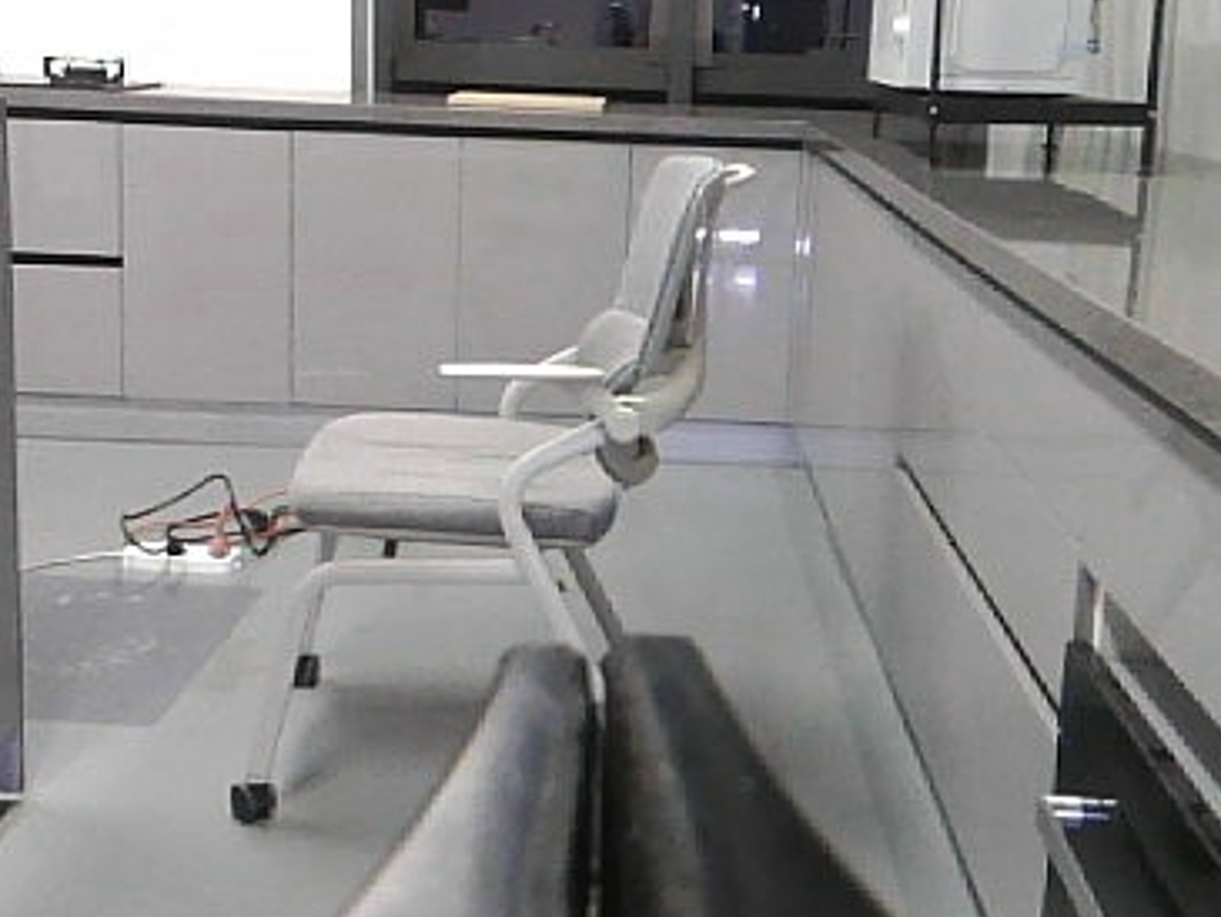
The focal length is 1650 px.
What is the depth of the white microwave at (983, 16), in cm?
283.1
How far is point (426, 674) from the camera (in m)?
2.63
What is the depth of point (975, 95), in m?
2.62
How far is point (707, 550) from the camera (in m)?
3.30
